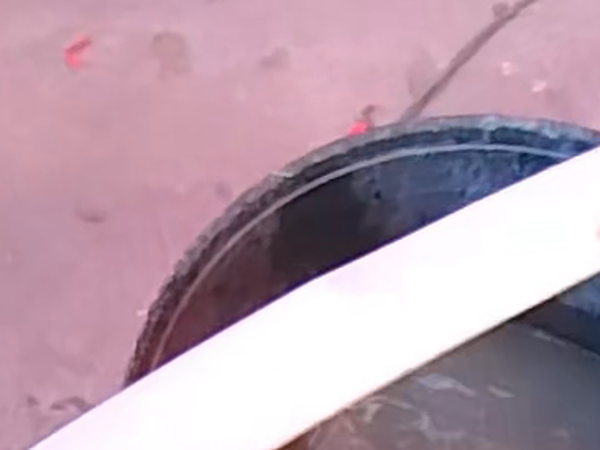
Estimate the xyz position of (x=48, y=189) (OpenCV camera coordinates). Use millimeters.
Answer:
(-202, -28, 850)

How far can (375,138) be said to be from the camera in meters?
0.484

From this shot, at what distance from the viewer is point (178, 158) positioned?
86.2cm

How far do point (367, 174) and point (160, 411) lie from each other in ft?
0.594

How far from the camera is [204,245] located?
45.7 centimetres

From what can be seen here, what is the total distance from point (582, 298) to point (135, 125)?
17.08 inches

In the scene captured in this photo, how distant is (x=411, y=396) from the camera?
1.928ft

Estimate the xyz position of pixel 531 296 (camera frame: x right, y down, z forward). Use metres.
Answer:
(0.083, 0.026, 0.385)

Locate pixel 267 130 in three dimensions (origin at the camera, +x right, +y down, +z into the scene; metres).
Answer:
(-0.027, -0.077, 0.874)

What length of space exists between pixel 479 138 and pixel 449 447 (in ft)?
0.591

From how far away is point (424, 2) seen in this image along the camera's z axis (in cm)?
93.7

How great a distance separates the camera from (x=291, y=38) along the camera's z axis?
0.918 m

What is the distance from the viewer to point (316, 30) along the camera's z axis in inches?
36.26

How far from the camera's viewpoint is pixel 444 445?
1.887 ft

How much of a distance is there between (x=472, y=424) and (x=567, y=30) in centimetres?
45.6

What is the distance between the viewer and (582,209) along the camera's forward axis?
0.400 metres
